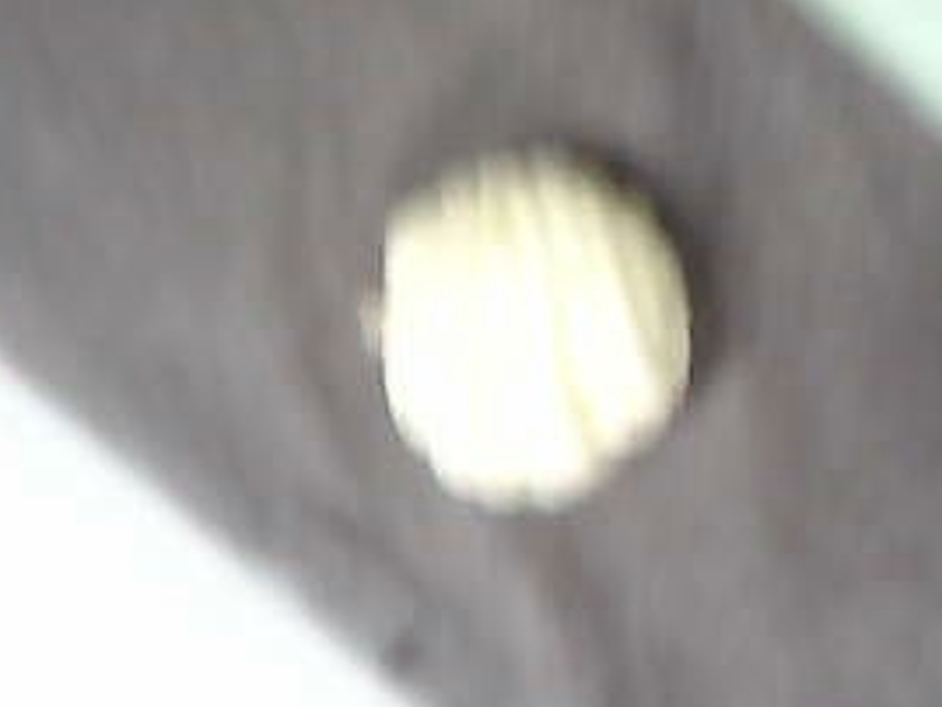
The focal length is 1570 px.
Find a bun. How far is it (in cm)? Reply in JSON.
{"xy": [537, 327], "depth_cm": 25.7}
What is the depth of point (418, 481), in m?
0.298
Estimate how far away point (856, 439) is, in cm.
29.2
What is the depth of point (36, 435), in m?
0.300
